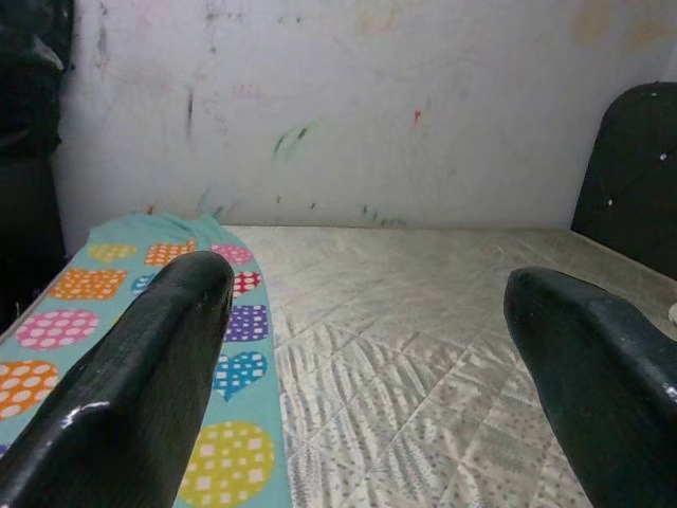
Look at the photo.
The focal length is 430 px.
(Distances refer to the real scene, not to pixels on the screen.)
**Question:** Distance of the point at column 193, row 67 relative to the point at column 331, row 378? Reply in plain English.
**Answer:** The distance from the point at column 331, row 378 to the point at column 193, row 67 is 998 millimeters.

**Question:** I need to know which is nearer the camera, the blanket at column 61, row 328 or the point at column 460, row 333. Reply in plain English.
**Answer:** Depth-wise, of the blanket at column 61, row 328 and the point at column 460, row 333, the nearer is the blanket at column 61, row 328.

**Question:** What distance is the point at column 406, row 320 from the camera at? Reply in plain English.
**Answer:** Seen from the camera, the point at column 406, row 320 lies at a depth of 935 millimeters.

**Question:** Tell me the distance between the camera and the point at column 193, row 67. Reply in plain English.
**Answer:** The point at column 193, row 67 is at a depth of 1238 millimeters.

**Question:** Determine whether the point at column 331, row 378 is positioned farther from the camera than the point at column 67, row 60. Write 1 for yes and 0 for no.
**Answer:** 0

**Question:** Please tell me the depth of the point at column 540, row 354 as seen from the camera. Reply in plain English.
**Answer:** Measured from the camera, the point at column 540, row 354 is 87 millimeters away.

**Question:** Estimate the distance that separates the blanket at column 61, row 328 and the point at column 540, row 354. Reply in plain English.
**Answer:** The straight-line distance between the blanket at column 61, row 328 and the point at column 540, row 354 is 893 millimeters.

